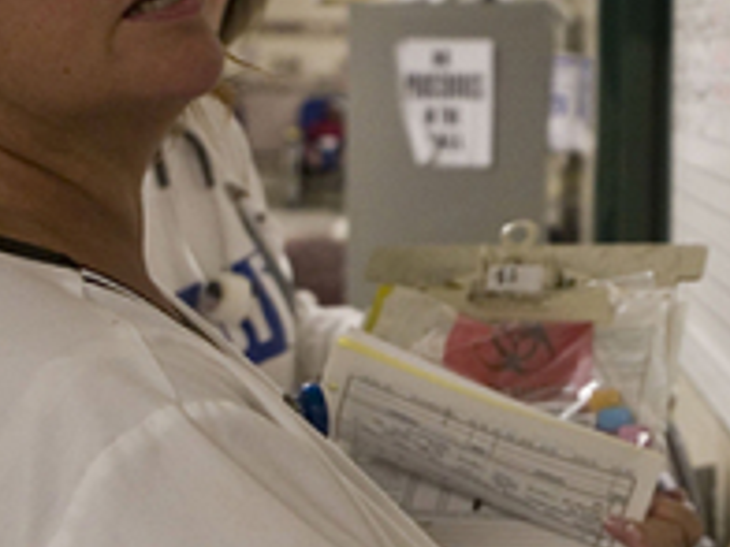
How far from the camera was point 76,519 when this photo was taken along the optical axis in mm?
783

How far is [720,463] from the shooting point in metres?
2.14

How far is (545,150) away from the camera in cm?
367

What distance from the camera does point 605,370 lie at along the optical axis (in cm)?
152

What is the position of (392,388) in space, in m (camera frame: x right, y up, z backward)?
(0.02, -0.09, -1.21)

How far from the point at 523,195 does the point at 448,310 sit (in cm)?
215

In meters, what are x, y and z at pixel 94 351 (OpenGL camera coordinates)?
(-0.14, -0.04, -0.84)

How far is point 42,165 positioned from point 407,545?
1.27 ft

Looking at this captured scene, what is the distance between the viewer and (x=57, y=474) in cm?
80

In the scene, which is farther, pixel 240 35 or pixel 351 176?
pixel 351 176

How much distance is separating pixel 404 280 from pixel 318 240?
3522 millimetres

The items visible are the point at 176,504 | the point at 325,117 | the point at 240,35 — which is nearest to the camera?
the point at 176,504

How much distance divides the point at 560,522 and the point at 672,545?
0.10 meters

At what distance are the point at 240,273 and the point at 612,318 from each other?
2.22 feet

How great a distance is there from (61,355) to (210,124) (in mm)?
1290

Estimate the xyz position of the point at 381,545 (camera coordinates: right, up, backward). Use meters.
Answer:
(0.01, -0.15, -0.85)

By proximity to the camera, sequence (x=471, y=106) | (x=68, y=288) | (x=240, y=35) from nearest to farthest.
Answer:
(x=68, y=288) < (x=240, y=35) < (x=471, y=106)

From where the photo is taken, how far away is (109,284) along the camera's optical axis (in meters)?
0.97

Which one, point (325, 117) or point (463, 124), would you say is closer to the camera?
point (463, 124)

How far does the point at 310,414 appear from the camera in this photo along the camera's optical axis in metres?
1.26

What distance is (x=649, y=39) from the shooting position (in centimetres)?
353

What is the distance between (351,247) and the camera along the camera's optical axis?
372 centimetres

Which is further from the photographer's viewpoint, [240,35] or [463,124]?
[463,124]
